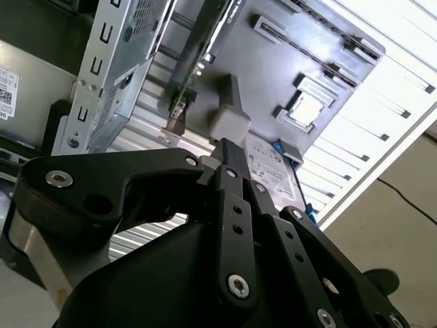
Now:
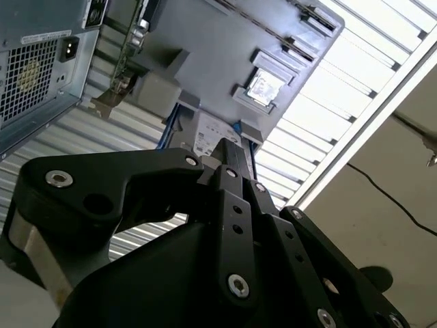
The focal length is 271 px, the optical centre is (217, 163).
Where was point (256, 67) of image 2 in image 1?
[299, 91]
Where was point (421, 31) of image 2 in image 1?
out of view
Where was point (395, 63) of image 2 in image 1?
[429, 85]
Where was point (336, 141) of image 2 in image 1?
[368, 158]
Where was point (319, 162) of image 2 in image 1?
[350, 177]
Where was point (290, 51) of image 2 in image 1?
[334, 77]
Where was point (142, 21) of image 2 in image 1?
[207, 55]
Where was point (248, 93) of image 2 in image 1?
[291, 115]
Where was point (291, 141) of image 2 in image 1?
[326, 158]
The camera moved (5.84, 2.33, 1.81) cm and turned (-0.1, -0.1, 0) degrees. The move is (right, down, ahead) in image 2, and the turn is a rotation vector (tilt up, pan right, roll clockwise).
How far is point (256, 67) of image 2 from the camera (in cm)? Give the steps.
In image 1: (299, 91)
Lens distortion: small
Corrected for the turn = (299, 91) rotated by (0.1, 0.1, 0) degrees = (300, 90)
Shift in x = 300 - 256 = 44 px
Pixels from centre = 300 - 217 = 83 px
Depth = (focal length × move right - pixels from centre × move ahead) / shift = (271 × 5.84 - 83 × 1.81) / 44 = (1582.64 - 150.23) / 44 = 1432.41 / 44 = 32.6 cm
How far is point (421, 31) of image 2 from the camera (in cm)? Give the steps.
In image 1: out of view, so can't triangulate
Estimated depth ≈ 31.3 cm
